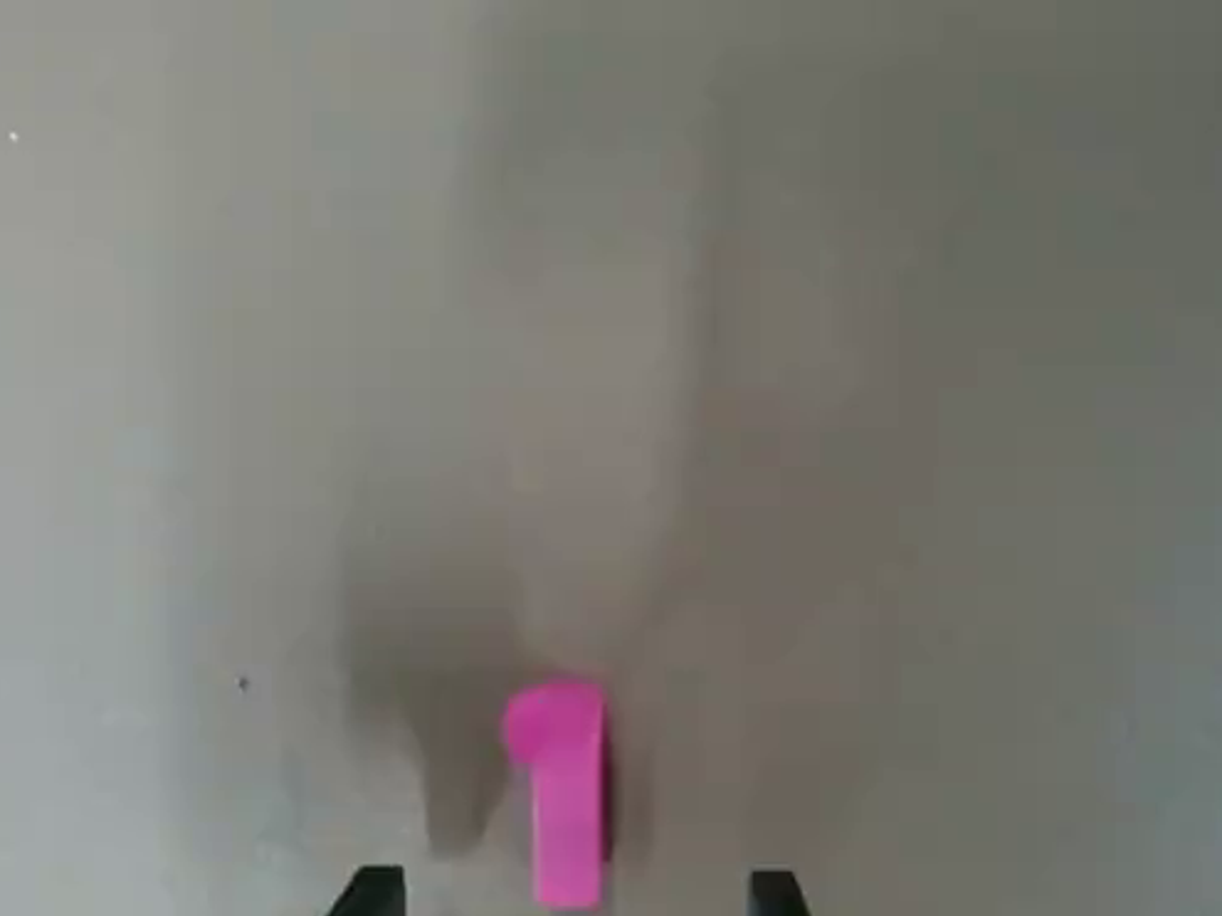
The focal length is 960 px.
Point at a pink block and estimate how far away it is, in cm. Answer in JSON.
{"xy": [554, 727], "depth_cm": 15.9}
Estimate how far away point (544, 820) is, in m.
0.160
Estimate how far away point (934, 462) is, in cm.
15.7
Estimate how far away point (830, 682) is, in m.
0.166
